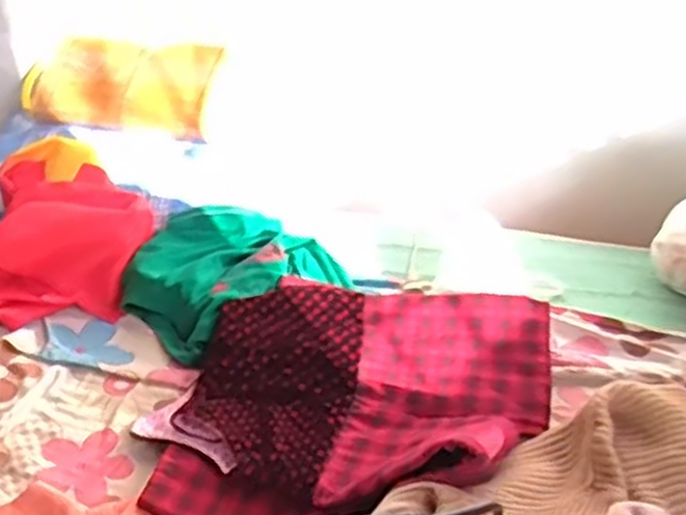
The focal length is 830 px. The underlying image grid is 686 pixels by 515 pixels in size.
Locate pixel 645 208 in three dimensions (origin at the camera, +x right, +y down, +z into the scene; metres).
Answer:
(0.527, -0.085, 1.499)

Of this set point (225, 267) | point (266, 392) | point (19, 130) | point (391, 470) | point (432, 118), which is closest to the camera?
point (391, 470)

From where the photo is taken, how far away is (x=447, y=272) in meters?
1.137

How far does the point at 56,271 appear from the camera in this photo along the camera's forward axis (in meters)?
1.072

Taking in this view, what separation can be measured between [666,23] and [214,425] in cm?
86.1

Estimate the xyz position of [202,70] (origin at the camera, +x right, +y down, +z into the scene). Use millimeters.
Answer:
(-215, -285, 1261)

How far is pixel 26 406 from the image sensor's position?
0.939 metres

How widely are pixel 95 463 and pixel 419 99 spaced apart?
0.865m

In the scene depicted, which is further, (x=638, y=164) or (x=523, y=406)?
(x=638, y=164)

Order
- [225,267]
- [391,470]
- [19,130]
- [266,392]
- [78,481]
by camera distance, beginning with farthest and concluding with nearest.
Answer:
[19,130], [225,267], [266,392], [78,481], [391,470]

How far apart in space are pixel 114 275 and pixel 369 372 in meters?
0.378

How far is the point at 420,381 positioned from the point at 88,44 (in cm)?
73.4

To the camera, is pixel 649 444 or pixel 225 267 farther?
pixel 225 267

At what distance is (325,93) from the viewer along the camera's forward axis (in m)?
1.519

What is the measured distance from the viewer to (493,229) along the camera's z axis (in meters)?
1.163

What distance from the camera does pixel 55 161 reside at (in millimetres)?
1157

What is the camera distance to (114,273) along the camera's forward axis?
108.4 cm

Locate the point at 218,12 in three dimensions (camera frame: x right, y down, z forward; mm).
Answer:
(-217, -421, 1436)

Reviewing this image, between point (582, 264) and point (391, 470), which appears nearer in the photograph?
point (391, 470)

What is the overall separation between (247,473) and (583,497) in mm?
325

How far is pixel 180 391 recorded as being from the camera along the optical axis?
96.5 cm

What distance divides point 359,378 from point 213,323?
192 millimetres

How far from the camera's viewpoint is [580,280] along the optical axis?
1.169 metres
